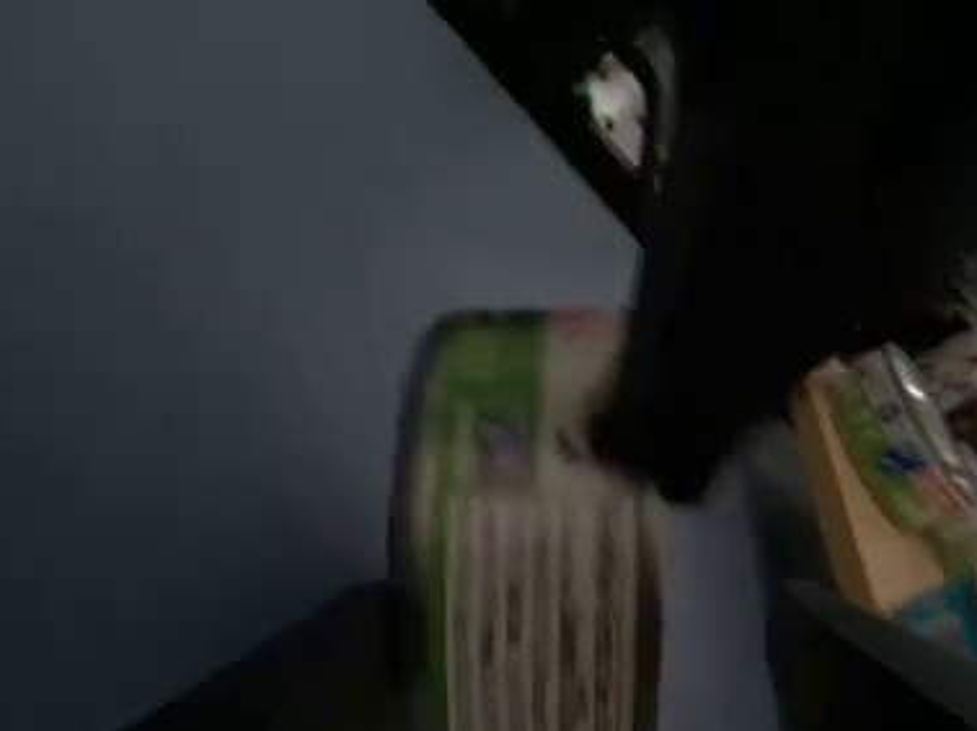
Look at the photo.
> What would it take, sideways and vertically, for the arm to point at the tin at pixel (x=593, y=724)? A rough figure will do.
right 1 mm / down 8 mm
